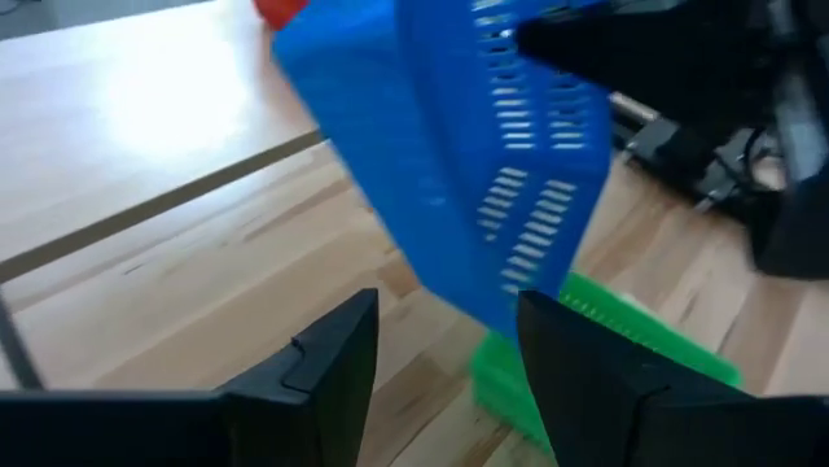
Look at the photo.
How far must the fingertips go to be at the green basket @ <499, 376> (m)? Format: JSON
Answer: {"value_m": 0.17}
